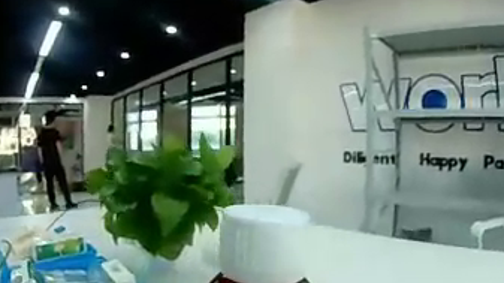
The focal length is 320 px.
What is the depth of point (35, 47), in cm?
377.5
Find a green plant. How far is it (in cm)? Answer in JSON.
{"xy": [160, 202], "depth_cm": 55.2}
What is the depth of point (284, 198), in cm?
220.0
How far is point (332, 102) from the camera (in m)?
2.906
